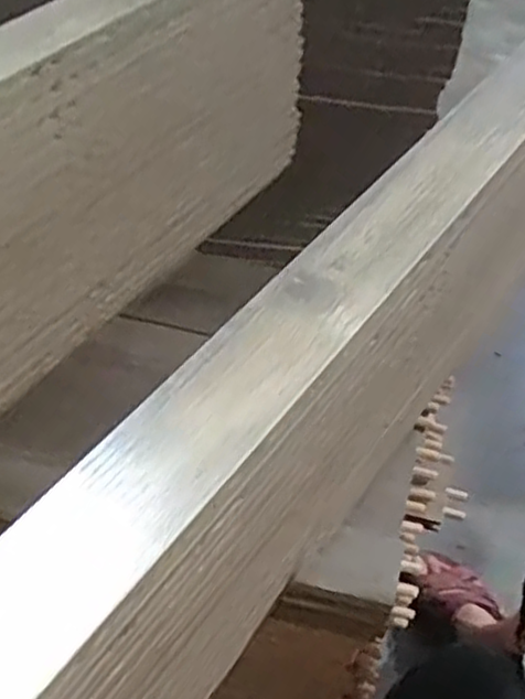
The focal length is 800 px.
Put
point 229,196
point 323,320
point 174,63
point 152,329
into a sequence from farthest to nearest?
point 229,196 > point 152,329 > point 174,63 > point 323,320

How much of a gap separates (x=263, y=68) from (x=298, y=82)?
8.0 centimetres

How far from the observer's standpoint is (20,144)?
550 mm

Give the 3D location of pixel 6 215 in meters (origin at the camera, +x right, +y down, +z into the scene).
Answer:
(-0.172, -0.089, 0.565)

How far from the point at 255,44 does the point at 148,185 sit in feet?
0.590

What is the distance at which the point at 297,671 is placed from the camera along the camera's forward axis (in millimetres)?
718

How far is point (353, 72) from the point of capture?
852 millimetres

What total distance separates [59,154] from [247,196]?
298 mm

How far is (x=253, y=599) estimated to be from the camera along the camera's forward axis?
1.525ft

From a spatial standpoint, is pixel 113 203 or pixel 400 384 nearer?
pixel 400 384

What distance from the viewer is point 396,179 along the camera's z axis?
0.499 meters

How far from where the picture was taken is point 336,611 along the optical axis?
573 mm

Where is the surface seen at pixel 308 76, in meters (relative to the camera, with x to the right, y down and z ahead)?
(0.049, -0.281, 0.860)

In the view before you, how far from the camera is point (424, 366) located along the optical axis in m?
0.577

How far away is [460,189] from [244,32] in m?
0.338

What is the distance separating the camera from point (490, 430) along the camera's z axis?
3.734 ft

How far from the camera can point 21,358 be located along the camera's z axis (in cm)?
63.8

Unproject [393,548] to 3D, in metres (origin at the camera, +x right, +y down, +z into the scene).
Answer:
(0.102, 0.155, 0.608)

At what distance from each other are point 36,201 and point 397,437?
0.321m

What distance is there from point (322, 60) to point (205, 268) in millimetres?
250

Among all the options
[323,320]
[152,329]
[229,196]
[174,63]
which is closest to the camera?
[323,320]

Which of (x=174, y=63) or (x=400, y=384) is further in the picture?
(x=174, y=63)
